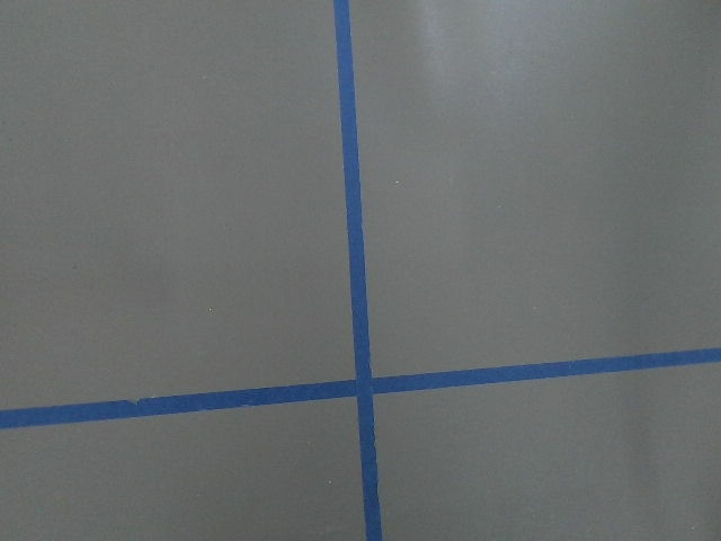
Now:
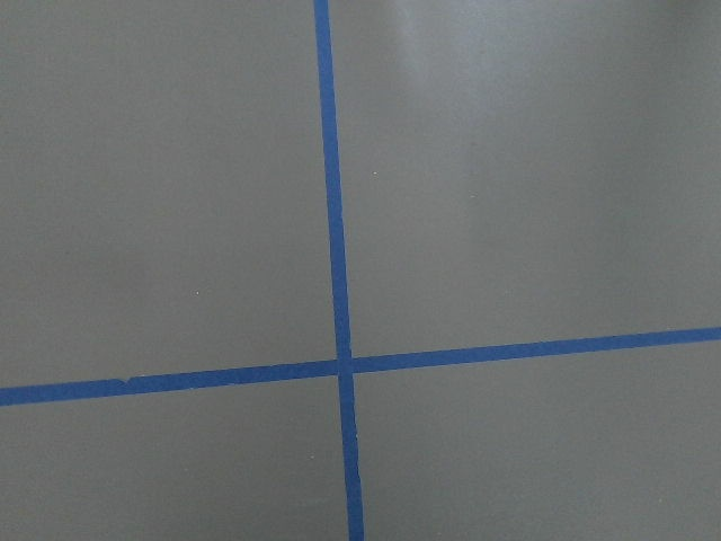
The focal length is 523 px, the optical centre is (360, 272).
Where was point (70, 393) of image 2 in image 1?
[77, 416]
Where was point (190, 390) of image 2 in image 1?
[203, 412]
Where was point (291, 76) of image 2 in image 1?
[309, 78]
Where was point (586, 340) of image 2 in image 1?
[617, 359]
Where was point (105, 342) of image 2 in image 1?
[113, 361]
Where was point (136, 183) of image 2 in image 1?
[146, 193]
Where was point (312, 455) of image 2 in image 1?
[330, 481]
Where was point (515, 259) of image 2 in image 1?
[544, 273]
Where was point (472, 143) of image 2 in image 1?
[499, 150]
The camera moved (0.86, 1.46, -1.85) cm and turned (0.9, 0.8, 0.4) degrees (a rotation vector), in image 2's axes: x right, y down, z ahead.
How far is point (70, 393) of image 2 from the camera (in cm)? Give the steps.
Same point in image 1: (77, 416)
Lens distortion: small
With the camera's turn undone = (77, 416) rotated by (-0.9, -0.8, -0.4) degrees = (67, 428)
Shift in y = 428 - 393 = 35 px
Pixels from centre = 428 - 272 = 156 px
Depth = (focal length * move down - pixels from centre * move ahead) / shift = (523 * 1.46 - 156 * (-1.85)) / 35 = (763.58 - (-288.6)) / 35 = 1052.18 / 35 = 30.1 cm
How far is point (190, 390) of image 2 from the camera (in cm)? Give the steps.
Same point in image 1: (203, 412)
Lens distortion: small
With the camera's turn undone = (203, 412) rotated by (-0.9, -0.8, -0.4) degrees = (195, 423)
Shift in y = 423 - 390 = 33 px
Pixels from centre = 423 - 272 = 151 px
Depth = (focal length * move down - pixels from centre * move ahead) / shift = (523 * 1.46 - 151 * (-1.85)) / 33 = (763.58 - (-279.35)) / 33 = 1042.93 / 33 = 31.6 cm
